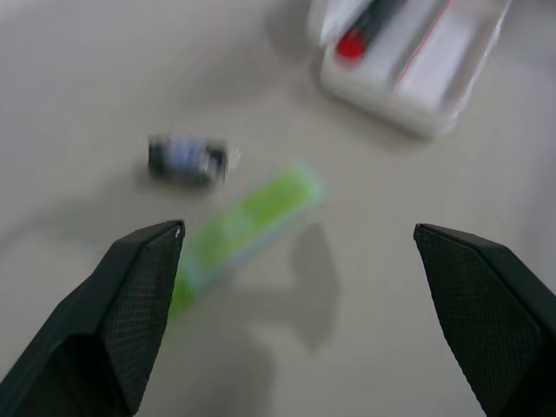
Q1. how far apart the surface at column 117, row 362 and the surface at column 261, row 291
In centimetres, please. Leave out the unit.
A1. 8.4

Q2. What's the camera depth reading for the surface at column 370, row 13? In centimetres, please. Leave out the unit.
A2. 21.8

Q3. Quick one: depth of the surface at column 335, row 70? In centimetres, please. Leave out the unit.
A3. 19.8

Q4. In the actual world, the surface at column 225, row 284 is how far from the surface at column 215, row 147? In centimetres, please. Leave out the unit.
A4. 6.5

Q5. How far is the surface at column 370, row 13 from the surface at column 335, row 70? In centimetres, please. Leave out the unit.
A5. 5.6

Q6. Range to the surface at column 117, row 362? In centimetres, please. Leave out the unit.
A6. 6.0

Q7. What's the distance to the surface at column 225, row 284 from the camera position? In centimetres, please. Leave out the unit.
A7. 14.1

